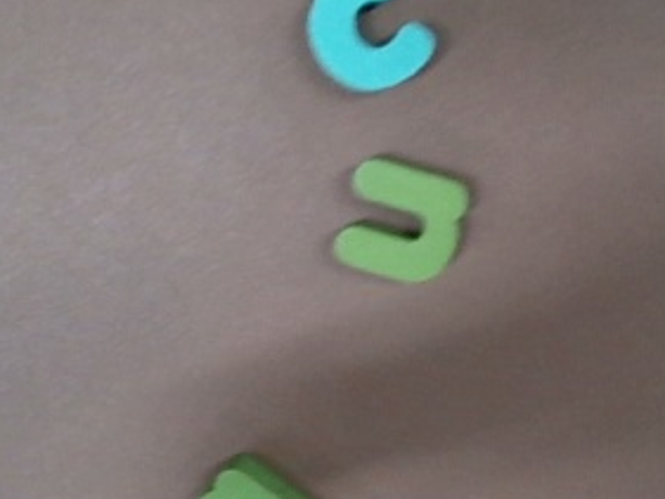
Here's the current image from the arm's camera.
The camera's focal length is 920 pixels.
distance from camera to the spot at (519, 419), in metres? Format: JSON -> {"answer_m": 0.204}
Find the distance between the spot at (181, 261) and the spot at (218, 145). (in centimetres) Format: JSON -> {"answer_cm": 2.7}
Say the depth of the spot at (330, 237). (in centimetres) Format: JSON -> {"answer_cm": 20.1}
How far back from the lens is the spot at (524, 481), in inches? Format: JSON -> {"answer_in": 8.1}
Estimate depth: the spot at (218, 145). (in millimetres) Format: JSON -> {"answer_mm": 200}
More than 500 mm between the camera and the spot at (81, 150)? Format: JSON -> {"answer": false}
